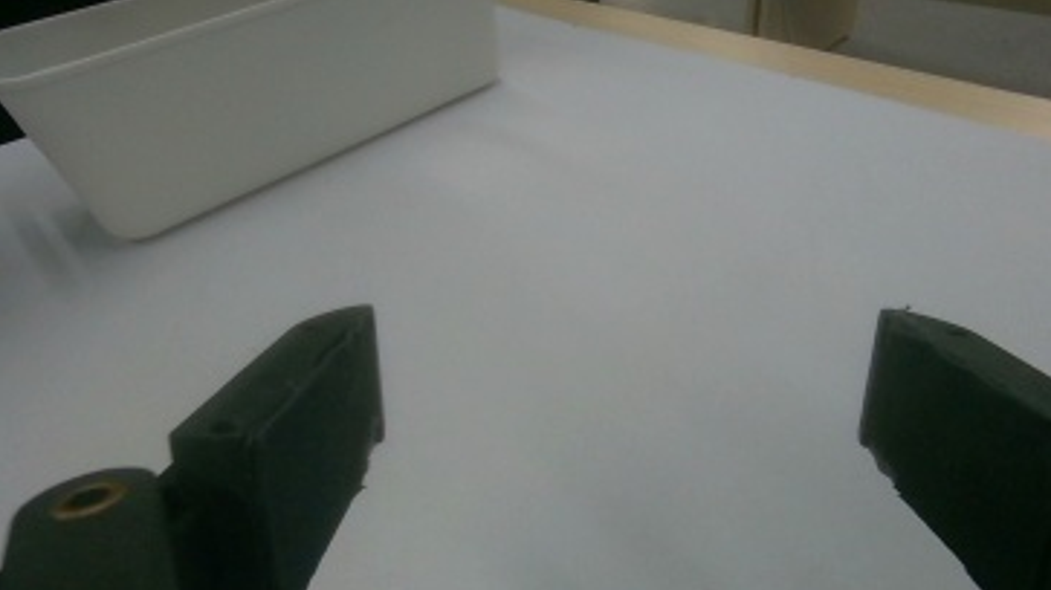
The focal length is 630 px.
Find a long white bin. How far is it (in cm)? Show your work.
Location: (186, 88)
Endpoints: (37, 143), (490, 22)
Size in the image = √((490 - 37)² + (143 - 22)²) = 469 px
Real size ≈ 25.6 cm
Depth = focal length × real size / size in the image = 630 × 25.6 / 469 = 34.4 cm
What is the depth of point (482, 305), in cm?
27.7
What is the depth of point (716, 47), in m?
0.515
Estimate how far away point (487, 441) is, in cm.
22.3
